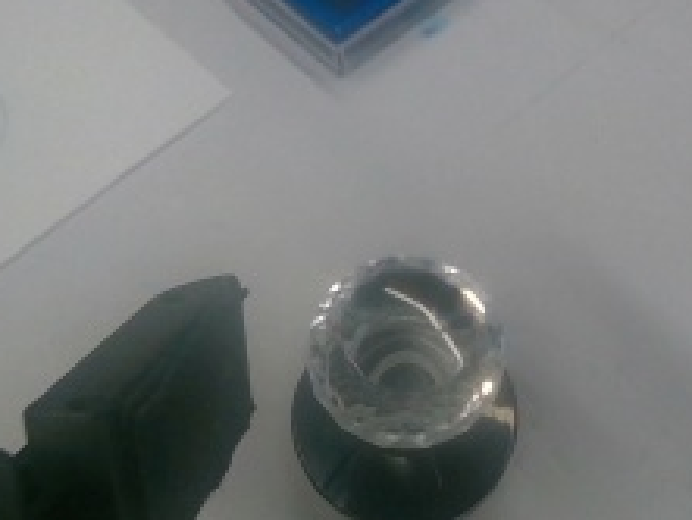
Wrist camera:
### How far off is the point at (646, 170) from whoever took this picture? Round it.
Approximately 0.21 m.

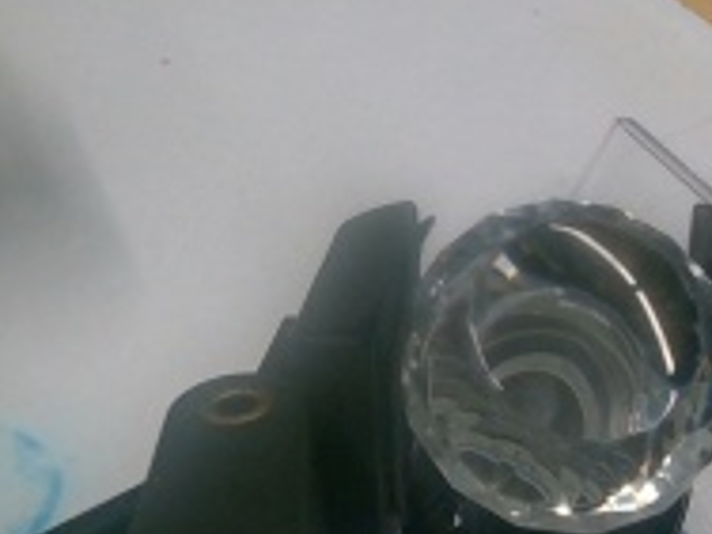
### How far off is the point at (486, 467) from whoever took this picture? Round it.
Approximately 0.08 m.

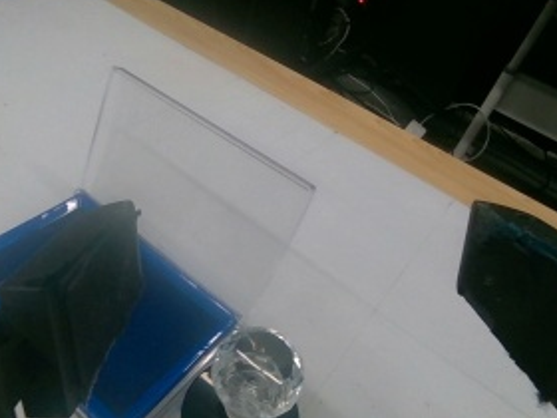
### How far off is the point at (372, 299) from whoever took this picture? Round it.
Approximately 0.28 m.

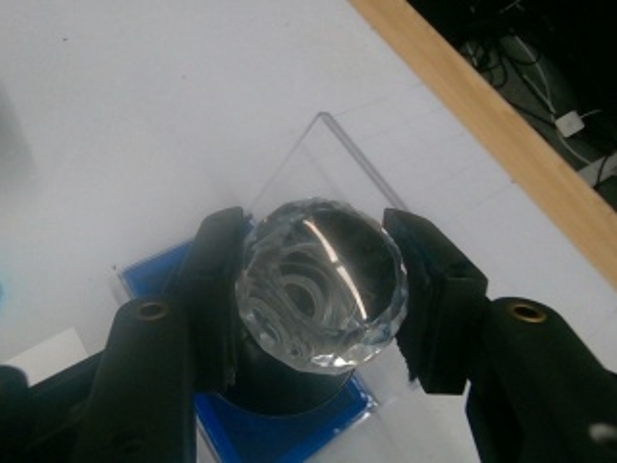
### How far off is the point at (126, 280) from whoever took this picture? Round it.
Approximately 0.22 m.

